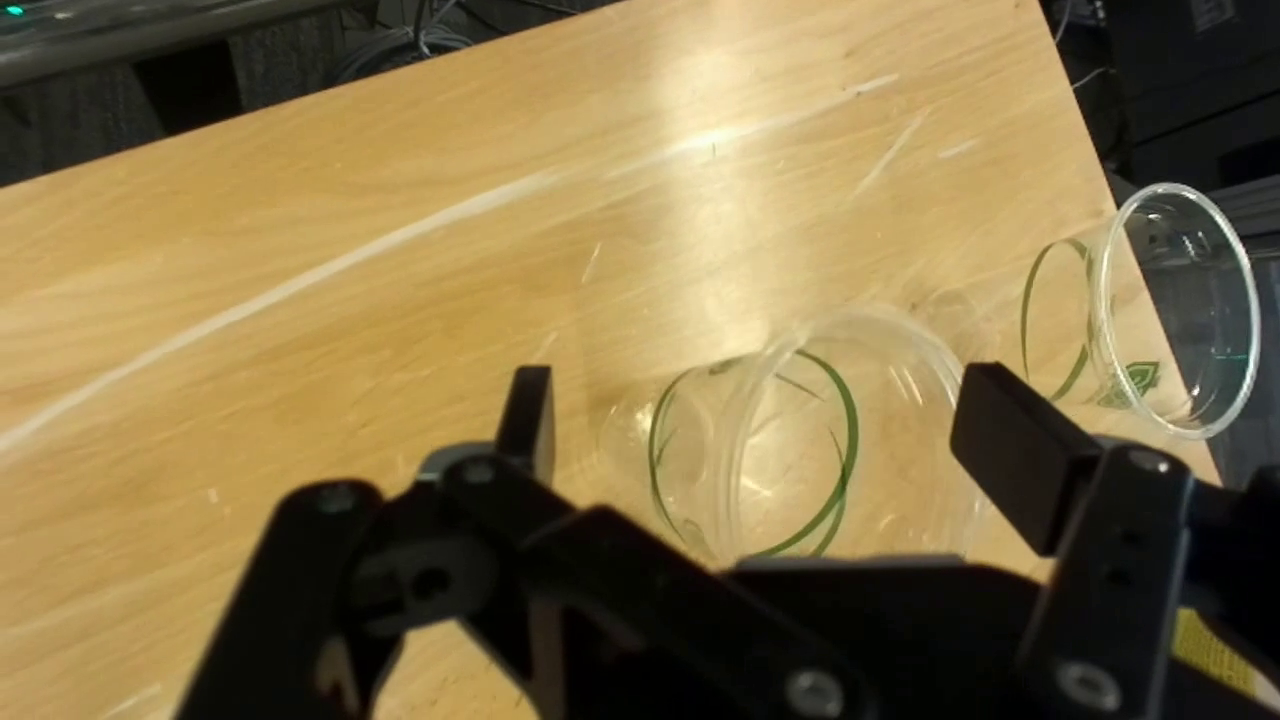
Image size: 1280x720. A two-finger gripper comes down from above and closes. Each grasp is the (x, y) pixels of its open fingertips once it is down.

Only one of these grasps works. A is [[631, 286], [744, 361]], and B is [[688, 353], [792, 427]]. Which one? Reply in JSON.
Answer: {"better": "B", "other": "misses"}

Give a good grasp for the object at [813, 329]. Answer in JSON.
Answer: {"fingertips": [[712, 371], [763, 416]]}

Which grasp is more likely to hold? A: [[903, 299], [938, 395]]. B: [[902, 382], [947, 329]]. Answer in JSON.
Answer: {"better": "B", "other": "slips"}

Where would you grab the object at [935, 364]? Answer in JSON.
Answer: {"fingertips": [[897, 387], [944, 310]]}

